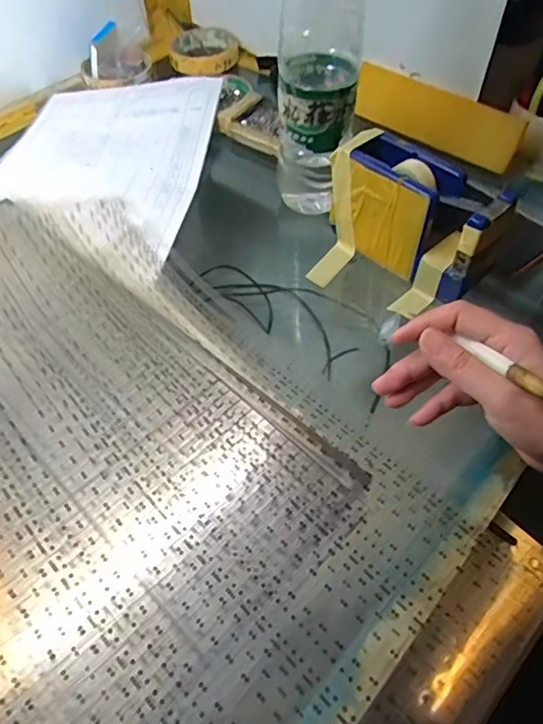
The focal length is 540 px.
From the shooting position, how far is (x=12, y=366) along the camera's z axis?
31.4 cm

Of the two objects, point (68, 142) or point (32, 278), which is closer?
point (32, 278)

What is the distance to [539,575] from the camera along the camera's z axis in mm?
297

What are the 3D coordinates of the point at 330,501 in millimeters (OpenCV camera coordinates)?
(35, 83, 320)

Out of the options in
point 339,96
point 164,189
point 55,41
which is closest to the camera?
point 339,96

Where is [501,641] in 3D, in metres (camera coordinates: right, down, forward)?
(0.120, 0.146, 0.279)

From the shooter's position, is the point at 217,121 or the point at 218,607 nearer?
the point at 218,607

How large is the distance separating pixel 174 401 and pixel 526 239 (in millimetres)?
339

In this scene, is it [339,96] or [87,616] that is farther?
[339,96]

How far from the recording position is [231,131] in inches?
22.78

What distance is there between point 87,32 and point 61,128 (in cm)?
13.8

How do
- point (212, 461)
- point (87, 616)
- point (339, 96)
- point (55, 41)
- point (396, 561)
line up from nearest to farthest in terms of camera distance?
point (87, 616), point (396, 561), point (212, 461), point (339, 96), point (55, 41)

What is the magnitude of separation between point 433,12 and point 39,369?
19.87 inches

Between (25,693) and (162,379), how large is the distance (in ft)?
0.62

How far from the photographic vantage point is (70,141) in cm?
57.8

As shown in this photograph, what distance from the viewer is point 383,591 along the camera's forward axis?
11.36 inches

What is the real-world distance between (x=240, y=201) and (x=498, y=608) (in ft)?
2.56

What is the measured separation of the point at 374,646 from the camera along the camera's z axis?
0.27 meters

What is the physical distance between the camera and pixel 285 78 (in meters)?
0.41

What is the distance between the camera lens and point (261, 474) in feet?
1.08

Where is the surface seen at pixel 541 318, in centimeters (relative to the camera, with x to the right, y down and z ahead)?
(33.1, -5.3, 66.3)

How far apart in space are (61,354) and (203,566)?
0.516ft

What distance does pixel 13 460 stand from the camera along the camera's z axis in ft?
0.94
